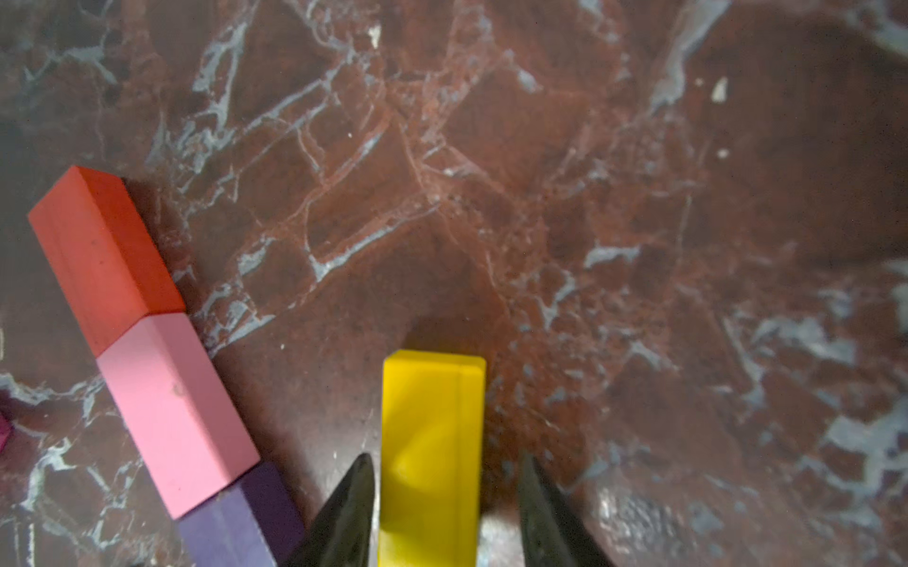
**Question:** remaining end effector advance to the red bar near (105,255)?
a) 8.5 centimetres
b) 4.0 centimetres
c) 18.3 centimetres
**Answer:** b) 4.0 centimetres

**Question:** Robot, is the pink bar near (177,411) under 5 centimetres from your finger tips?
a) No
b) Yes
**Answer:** a) No

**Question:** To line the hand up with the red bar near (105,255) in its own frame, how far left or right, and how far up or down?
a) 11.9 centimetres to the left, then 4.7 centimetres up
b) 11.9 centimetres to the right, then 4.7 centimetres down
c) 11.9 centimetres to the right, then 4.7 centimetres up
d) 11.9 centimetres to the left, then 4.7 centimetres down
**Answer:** a) 11.9 centimetres to the left, then 4.7 centimetres up

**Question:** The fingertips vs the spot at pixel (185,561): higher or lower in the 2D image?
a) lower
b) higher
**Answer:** b) higher

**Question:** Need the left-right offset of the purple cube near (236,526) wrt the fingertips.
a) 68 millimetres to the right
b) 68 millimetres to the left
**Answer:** b) 68 millimetres to the left

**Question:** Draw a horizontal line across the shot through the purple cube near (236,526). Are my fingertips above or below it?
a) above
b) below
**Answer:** a) above

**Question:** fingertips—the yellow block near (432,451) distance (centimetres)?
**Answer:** 1.0 centimetres.

